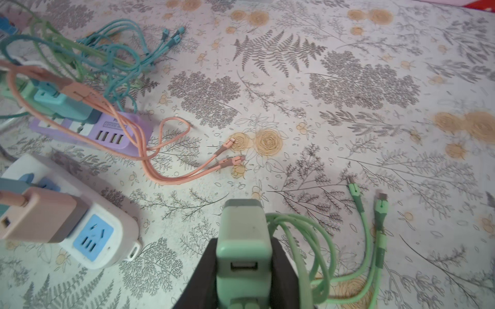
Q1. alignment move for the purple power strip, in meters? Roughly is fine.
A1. left 0.18; up 0.00

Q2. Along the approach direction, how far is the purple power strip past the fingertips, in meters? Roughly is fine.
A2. 0.16

